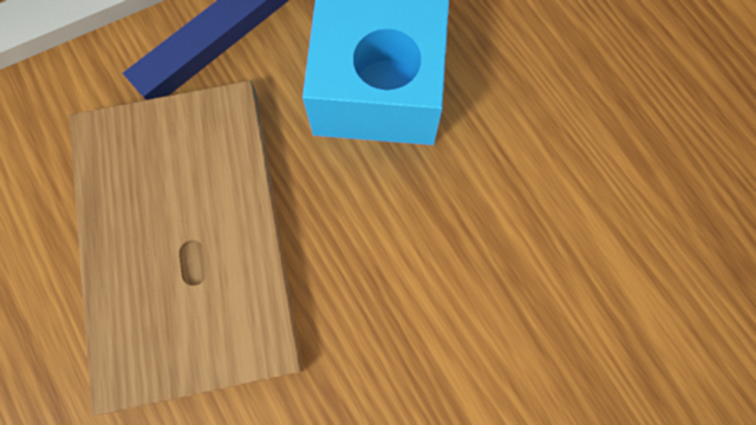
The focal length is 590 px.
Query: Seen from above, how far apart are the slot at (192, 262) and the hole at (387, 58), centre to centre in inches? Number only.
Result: 5.0
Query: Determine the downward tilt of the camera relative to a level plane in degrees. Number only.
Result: 75
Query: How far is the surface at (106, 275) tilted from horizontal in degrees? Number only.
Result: 0
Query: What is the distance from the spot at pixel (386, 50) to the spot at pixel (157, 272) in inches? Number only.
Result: 6.1
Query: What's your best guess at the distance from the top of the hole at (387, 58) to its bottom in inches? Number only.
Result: 1.1
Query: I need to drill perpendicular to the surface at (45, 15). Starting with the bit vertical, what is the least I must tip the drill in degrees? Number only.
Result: 0
